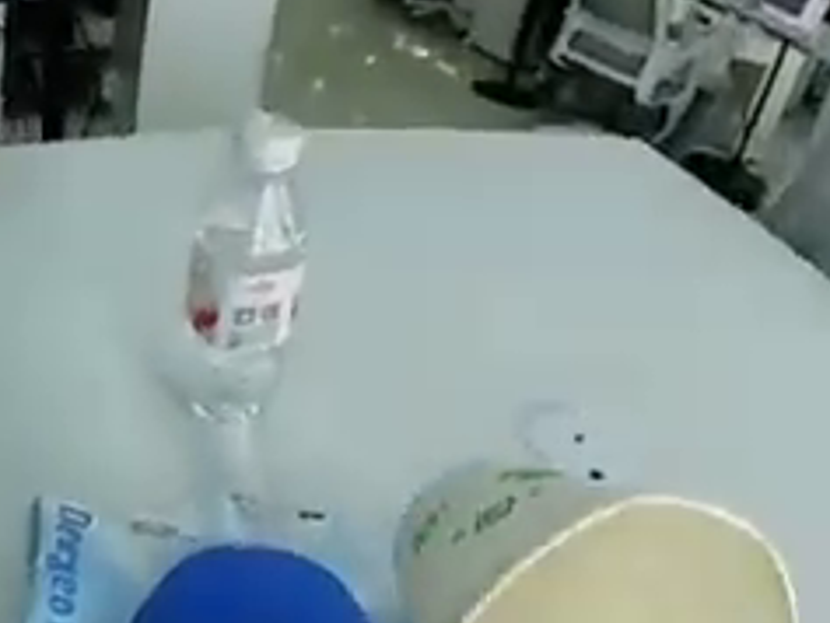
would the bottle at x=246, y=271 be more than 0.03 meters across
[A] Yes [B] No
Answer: A
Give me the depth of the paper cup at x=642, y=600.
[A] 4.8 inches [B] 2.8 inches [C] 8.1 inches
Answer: A
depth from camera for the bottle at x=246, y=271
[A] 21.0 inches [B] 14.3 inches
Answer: B
